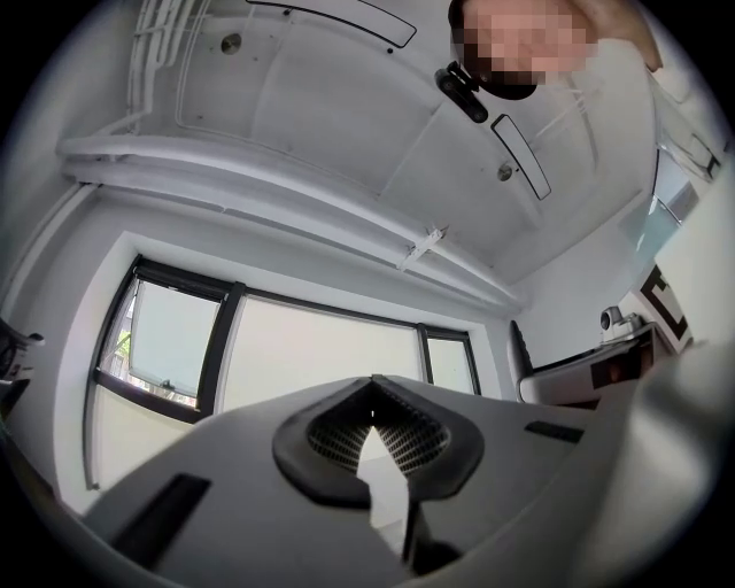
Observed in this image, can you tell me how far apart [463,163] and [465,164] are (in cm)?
3.8

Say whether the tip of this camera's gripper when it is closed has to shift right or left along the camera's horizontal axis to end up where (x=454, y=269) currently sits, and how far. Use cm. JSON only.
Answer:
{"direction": "right", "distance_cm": 74.4}

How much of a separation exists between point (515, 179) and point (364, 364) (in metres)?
2.939

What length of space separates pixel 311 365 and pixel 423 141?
2.375m

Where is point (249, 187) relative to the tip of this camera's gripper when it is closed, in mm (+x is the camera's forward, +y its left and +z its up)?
(620, 641, 616)

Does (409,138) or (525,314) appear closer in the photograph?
(409,138)

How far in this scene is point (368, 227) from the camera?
1.048 metres

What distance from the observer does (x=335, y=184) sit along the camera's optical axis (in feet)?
5.213

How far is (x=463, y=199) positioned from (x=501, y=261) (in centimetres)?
166.4

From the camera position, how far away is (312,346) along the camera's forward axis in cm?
120.8

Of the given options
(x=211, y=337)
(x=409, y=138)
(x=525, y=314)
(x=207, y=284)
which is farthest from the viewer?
(x=525, y=314)

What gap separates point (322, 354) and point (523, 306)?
2.898 meters

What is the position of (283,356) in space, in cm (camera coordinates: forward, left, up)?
(106.6, 58.2, -42.9)

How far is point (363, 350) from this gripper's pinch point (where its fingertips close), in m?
1.351

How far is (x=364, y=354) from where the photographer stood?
1380 mm

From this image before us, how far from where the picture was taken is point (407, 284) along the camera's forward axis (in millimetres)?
1550

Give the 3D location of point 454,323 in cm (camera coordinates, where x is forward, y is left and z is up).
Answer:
(181.8, -95.6, -33.7)

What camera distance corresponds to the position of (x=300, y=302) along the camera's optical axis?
127.0cm

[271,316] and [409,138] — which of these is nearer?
[271,316]

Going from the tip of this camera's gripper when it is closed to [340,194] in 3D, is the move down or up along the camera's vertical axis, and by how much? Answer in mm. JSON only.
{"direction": "up", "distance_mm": 556}

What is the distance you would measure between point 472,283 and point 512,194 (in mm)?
1724

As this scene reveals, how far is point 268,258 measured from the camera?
987 mm

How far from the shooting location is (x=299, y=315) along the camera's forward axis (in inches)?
49.86

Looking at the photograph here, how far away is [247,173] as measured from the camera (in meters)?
0.628

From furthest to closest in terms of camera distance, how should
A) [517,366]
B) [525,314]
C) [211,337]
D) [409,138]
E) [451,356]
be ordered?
[525,314] → [451,356] → [409,138] → [211,337] → [517,366]

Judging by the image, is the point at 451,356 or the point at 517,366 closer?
the point at 517,366

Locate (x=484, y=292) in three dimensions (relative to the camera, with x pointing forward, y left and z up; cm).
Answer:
(168.7, -125.2, 1.2)
